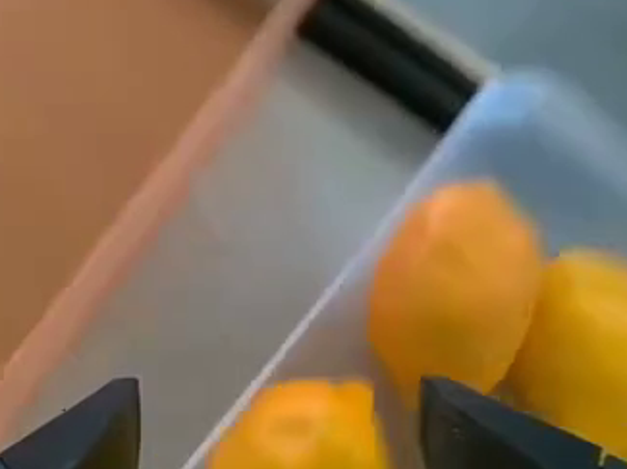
fingertip approach offset of the yellow lemon at column 602, row 371 (cm): 7.3
lateral move to align with the yellow lemon at column 602, row 371 (cm; use signs: + is right): +10.2
